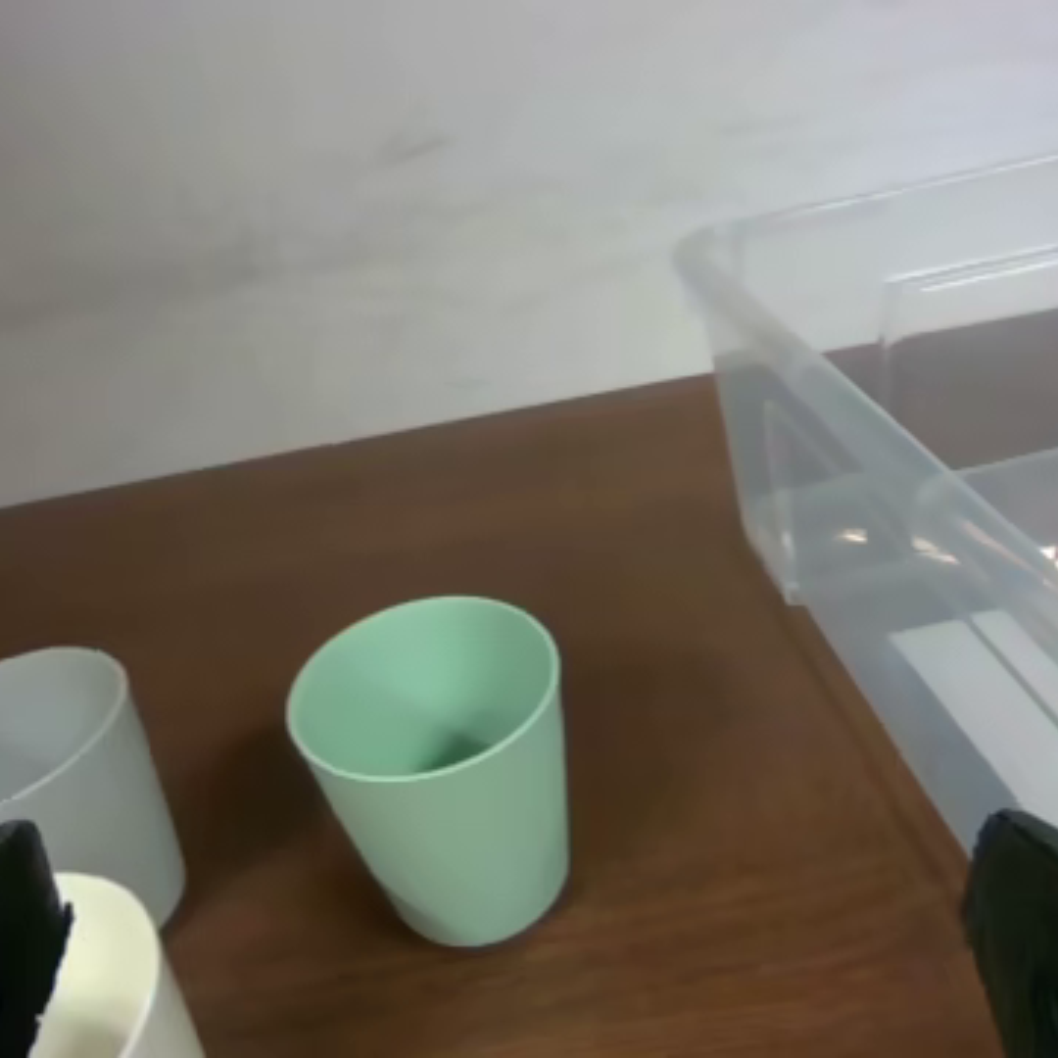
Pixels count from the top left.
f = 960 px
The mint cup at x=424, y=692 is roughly 6.5 cm across.
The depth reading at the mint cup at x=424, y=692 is 30.8 cm.
